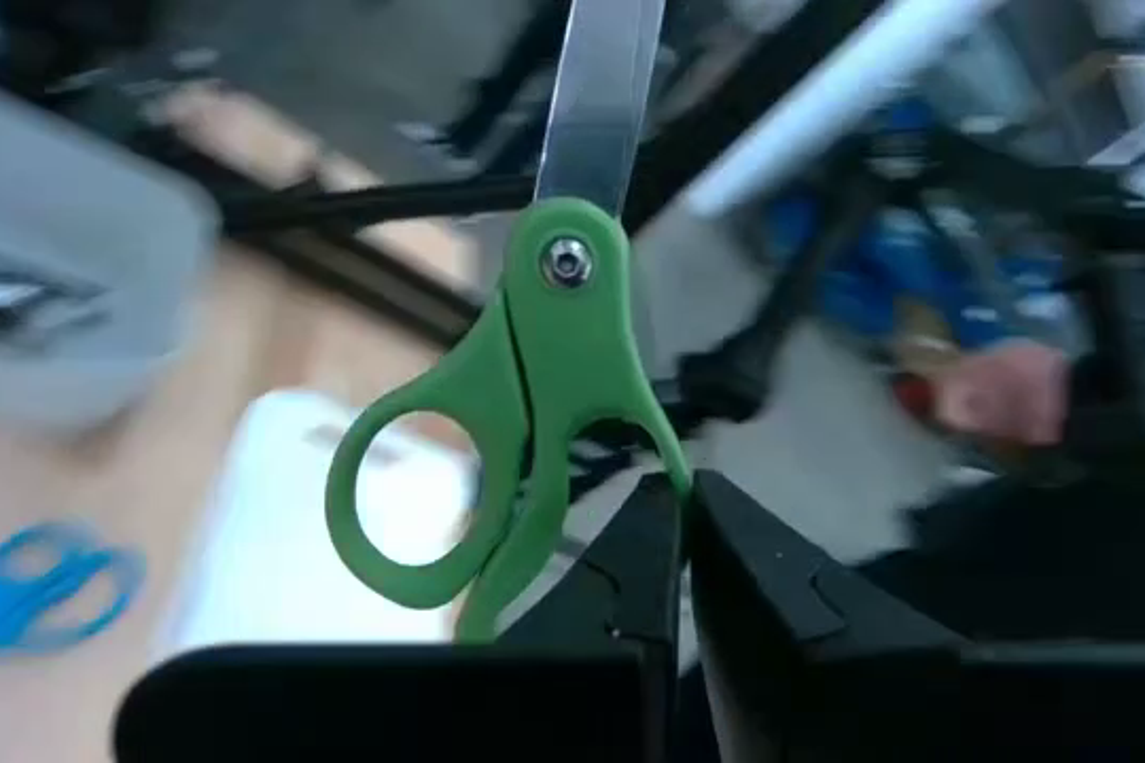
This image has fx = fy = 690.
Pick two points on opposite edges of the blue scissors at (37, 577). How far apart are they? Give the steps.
True size ~ 5.8 cm
Edge pixels: (30, 527), (48, 649)
Size in the image = sqrt((48 - 30)**2 + (649 - 527)**2) = 123 px
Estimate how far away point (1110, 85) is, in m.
3.787
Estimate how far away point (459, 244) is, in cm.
72.4
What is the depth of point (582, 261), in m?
0.095
